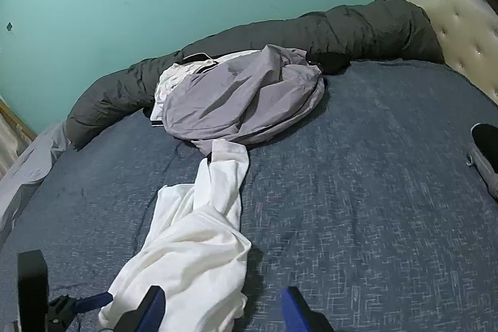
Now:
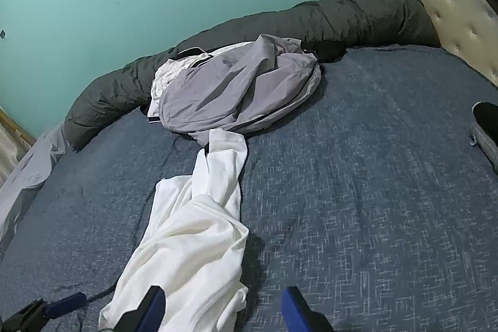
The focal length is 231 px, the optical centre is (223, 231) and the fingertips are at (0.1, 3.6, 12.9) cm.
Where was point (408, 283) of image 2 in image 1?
[397, 298]
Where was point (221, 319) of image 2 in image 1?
[223, 323]
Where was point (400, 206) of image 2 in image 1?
[394, 224]
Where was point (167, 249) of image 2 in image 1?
[169, 254]
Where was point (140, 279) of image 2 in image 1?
[141, 282]
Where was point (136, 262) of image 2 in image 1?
[139, 266]
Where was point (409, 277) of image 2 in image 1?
[398, 292]
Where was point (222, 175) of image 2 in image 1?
[224, 185]
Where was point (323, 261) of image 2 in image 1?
[317, 274]
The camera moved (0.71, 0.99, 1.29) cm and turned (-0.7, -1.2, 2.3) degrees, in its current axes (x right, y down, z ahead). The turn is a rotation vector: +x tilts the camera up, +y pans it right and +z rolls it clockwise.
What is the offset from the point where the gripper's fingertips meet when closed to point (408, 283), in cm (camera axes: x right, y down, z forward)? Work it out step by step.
Match in image 1: (397, 298)
Lens distortion: too large to triangulate
Depth ≈ 17.4 cm
Right of the camera ≈ 19.0 cm
Down from the camera ≈ 5.3 cm
Offset = (right, down, depth) - fingertips = (19.0, 5.3, 17.4) - (0.1, 3.6, 12.9) = (18.9, 1.7, 4.5) cm
Would closing now pinch that exact spot? no
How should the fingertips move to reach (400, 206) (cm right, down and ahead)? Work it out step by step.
Match in image 1: (394, 224)
Lens distortion: too large to triangulate
Depth ≈ 22.0 cm
Right of the camera ≈ 21.8 cm
Down from the camera ≈ -3.1 cm
Offset = (right, down, depth) - fingertips = (21.8, -3.1, 22.0) - (0.1, 3.6, 12.9) = (21.7, -6.7, 9.1) cm
Would closing now pinch that exact spot? no
